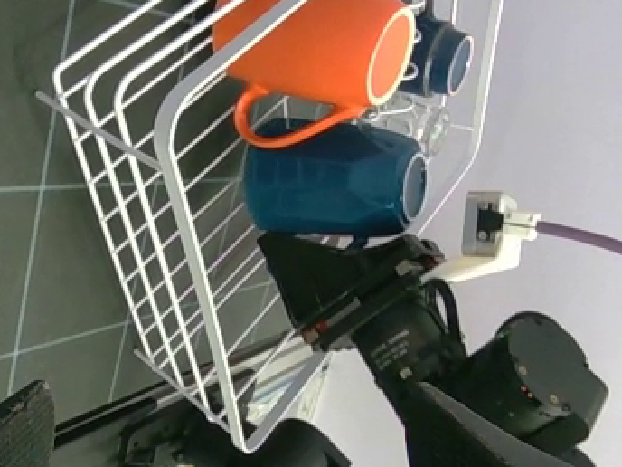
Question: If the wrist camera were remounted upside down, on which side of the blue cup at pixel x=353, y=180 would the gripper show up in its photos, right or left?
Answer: right

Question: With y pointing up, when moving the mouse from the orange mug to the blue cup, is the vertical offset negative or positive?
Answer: negative

